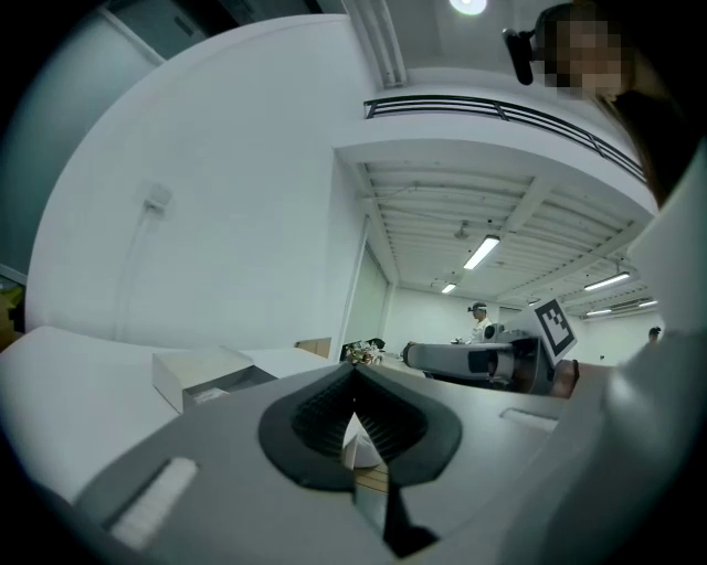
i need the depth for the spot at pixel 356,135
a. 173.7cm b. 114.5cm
b. 114.5cm
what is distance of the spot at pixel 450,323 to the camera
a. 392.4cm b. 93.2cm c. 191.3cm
a. 392.4cm
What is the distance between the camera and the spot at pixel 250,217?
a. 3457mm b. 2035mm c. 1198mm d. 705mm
d. 705mm
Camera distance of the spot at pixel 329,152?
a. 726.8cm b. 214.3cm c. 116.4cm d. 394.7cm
c. 116.4cm
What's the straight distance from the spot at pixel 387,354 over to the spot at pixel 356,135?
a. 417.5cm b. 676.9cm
a. 417.5cm
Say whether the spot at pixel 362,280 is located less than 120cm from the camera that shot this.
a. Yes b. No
b. No
